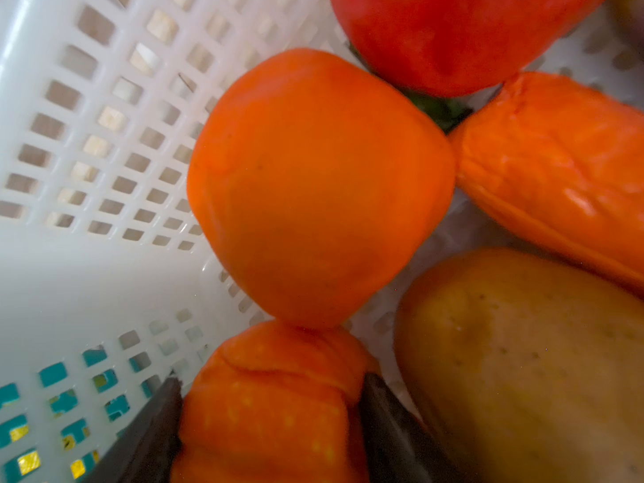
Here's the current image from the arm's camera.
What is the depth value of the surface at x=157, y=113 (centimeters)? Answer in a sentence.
The surface at x=157, y=113 sits about 9.1 cm away.

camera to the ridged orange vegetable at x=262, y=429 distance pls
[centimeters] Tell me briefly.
Roughly 6.9 cm from the viewpoint.

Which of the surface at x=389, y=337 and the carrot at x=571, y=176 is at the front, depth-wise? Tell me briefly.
Going with the carrot at x=571, y=176.

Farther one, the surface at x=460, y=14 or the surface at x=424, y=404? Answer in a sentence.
I'd go with the surface at x=424, y=404.

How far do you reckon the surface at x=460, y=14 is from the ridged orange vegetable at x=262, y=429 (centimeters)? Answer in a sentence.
It's about 9.3 cm.

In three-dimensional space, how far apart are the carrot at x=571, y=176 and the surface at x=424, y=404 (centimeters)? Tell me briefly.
Around 6.2 cm.

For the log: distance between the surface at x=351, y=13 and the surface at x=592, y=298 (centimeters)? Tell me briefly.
About 8.1 cm, straight-line.

